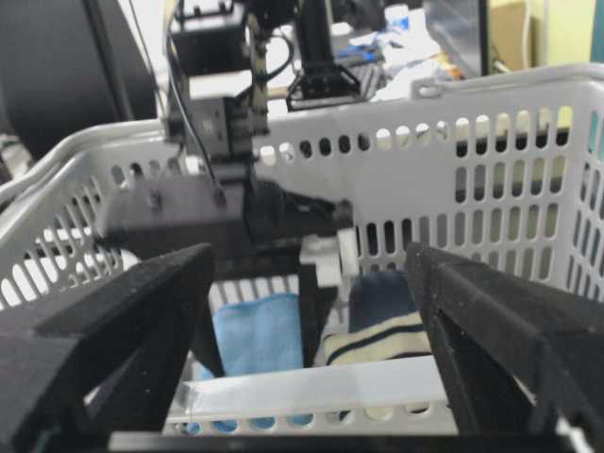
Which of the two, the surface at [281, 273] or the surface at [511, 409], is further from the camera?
the surface at [281, 273]
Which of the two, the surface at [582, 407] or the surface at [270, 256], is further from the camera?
the surface at [270, 256]
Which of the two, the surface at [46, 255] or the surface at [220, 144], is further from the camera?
the surface at [46, 255]
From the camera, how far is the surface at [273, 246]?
31.6 centimeters
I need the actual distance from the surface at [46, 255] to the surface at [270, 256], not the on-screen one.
16.2 centimeters
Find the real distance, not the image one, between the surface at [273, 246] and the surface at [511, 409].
20.8 centimeters
